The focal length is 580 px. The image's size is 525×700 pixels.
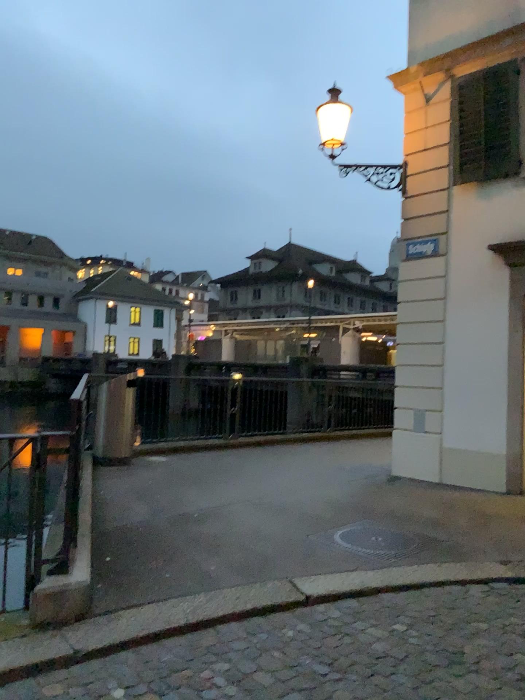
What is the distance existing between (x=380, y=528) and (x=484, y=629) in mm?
1559

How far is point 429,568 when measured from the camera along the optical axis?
4.01 meters

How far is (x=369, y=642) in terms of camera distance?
9.60 ft

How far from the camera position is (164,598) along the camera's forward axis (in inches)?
131

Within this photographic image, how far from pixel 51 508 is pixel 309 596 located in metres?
1.60

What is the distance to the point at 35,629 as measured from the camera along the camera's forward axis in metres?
3.09

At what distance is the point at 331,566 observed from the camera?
4.16 meters

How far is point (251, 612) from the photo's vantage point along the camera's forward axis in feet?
11.1

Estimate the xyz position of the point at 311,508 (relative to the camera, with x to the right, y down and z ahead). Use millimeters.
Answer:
(430, 1419, 4957)

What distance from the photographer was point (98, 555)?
403 cm

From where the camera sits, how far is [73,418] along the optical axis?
3367mm

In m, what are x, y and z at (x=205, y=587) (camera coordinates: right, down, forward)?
(-0.34, 1.49, 3.54)

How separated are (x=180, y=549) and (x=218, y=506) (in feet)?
2.38

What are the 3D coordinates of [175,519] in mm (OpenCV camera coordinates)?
(-687, 1410, 4621)

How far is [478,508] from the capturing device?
16.2 ft
